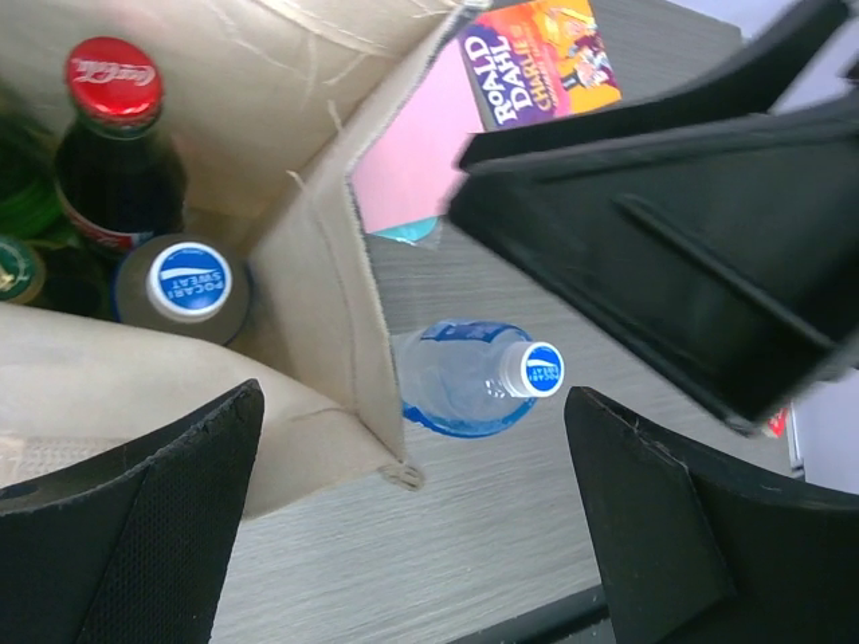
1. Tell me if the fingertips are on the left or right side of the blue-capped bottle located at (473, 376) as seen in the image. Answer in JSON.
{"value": "left"}
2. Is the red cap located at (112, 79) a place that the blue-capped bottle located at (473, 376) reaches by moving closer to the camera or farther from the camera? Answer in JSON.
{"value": "closer"}
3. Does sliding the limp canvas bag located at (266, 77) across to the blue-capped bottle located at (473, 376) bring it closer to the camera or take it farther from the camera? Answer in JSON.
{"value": "farther"}
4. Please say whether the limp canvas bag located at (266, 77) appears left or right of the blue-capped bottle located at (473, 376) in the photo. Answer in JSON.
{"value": "left"}
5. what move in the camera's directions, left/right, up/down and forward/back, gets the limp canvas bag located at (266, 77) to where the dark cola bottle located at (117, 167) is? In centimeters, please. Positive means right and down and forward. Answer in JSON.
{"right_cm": -6.4, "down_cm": 2.9, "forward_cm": 1.4}
